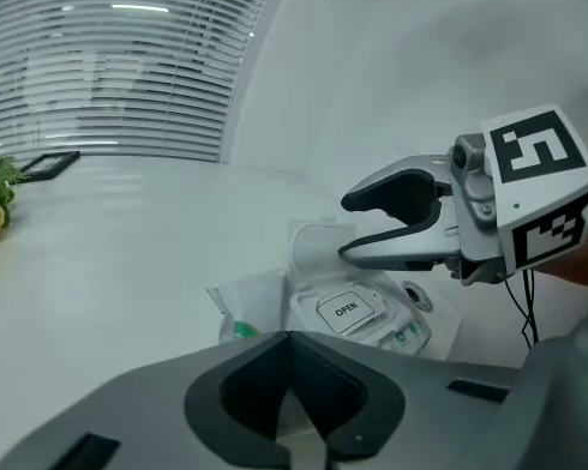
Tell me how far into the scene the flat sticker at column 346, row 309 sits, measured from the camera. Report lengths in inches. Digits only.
5.2
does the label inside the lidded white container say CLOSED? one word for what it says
OPEN
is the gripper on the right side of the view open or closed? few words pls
It's open
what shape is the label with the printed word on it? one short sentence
It's a rectangle with rounded corners.
